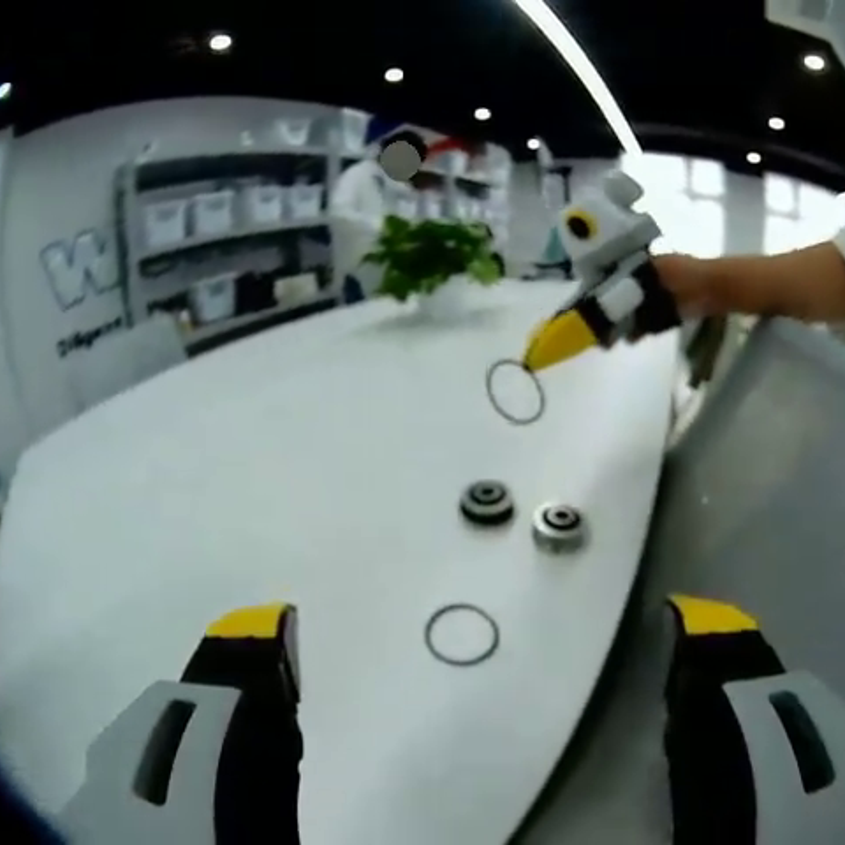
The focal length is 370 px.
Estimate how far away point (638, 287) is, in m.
0.228
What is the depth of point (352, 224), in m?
1.421
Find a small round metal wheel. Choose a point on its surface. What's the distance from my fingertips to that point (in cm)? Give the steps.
Where the fingertips would meet: at (482, 608), depth ~ 11.6 cm
Small round metal wheel: at (484, 502), depth ~ 28.7 cm
Forward = object depth - fingertip depth = 28.7 - 11.6 = 17.1 cm
Right of the fingertips ~ 0.7 cm
Down from the fingertips ~ -0.5 cm
Distance = sqrt(forward**2 + right**2 + down**2) = sqrt(17.1**2 + 0.7**2 + (-0.5)**2) = 17.1 cm
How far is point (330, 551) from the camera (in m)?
0.267
